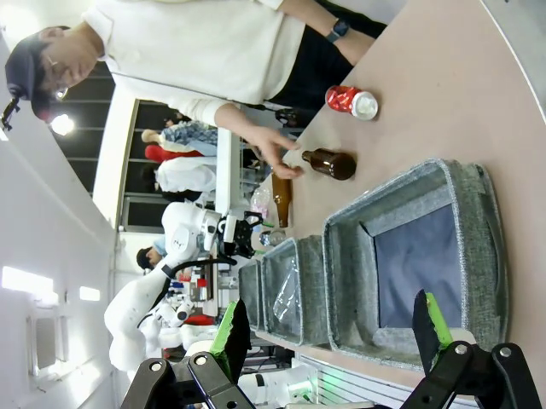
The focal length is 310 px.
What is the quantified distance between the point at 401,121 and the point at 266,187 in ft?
2.37

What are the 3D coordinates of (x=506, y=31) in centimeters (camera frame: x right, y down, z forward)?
(26.9, -20.6, 23.0)

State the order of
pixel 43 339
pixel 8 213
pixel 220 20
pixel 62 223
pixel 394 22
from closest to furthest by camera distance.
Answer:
1. pixel 394 22
2. pixel 220 20
3. pixel 8 213
4. pixel 43 339
5. pixel 62 223

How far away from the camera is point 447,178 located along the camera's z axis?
0.875 feet

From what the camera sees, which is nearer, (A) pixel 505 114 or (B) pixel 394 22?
(A) pixel 505 114

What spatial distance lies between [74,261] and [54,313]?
896 millimetres

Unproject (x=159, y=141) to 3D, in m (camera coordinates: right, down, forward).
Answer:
(-1.330, -0.876, 3.566)

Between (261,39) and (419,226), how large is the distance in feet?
1.85

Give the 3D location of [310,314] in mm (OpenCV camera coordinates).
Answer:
(77, 187, 553)

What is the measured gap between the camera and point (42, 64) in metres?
0.55

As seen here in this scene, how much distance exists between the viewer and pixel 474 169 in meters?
0.29

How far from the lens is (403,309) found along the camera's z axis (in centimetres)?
40.9

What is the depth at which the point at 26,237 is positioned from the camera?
213.0cm

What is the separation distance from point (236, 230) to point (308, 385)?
1.924 feet

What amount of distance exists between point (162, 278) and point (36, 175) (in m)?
2.35

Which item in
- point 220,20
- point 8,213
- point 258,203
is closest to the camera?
point 220,20

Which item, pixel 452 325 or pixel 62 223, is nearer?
pixel 452 325

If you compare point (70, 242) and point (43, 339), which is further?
point (70, 242)

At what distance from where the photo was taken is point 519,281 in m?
0.24

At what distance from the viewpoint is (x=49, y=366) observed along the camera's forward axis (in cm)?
227.3

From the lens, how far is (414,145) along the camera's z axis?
0.41 metres

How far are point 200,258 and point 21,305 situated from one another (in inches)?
85.51

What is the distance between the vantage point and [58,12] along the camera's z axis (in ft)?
9.65
